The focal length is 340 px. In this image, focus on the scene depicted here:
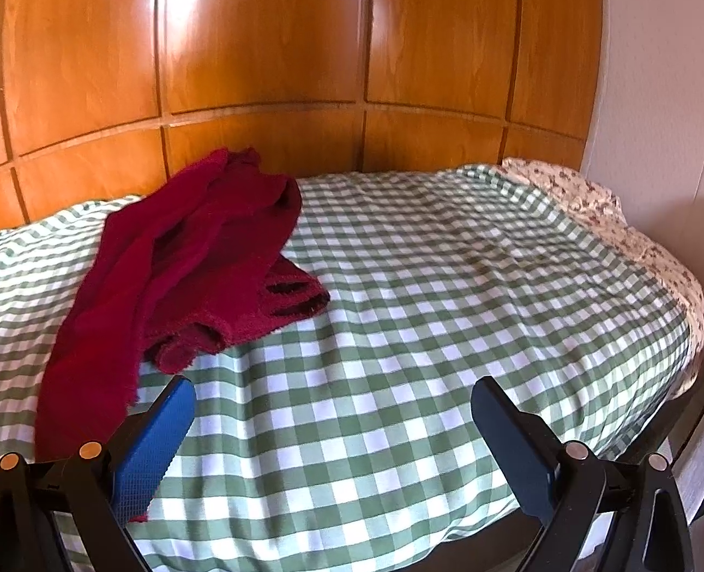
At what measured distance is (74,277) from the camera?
1.080 ft

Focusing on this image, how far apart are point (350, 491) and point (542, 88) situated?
100.1 centimetres

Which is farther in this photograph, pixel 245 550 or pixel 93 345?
pixel 93 345

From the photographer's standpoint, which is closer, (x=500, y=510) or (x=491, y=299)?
(x=500, y=510)

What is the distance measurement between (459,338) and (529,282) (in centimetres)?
17.2

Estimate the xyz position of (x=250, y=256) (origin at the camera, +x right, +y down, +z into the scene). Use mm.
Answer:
(-95, -28, 307)

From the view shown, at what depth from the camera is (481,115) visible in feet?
2.357

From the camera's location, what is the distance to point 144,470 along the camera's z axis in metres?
0.066

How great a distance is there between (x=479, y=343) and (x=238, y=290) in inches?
8.52

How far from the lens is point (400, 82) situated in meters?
0.618

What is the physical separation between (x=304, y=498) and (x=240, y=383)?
4.02 inches

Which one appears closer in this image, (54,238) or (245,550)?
(245,550)

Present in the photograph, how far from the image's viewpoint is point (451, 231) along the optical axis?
0.495m

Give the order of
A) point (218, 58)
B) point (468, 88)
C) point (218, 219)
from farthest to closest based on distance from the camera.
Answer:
point (468, 88) → point (218, 58) → point (218, 219)

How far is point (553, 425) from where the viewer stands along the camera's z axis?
0.237 metres

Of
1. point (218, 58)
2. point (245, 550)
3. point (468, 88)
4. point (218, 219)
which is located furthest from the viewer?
point (468, 88)

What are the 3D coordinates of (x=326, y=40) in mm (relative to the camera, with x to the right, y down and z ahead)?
(-43, -473, 526)

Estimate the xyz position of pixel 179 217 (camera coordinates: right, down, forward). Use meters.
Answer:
(-0.186, -0.074, 0.327)

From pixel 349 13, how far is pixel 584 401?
0.713 meters

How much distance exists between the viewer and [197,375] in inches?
9.35

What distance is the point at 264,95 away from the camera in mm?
567

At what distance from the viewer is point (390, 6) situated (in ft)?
1.638

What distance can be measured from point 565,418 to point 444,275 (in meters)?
0.210
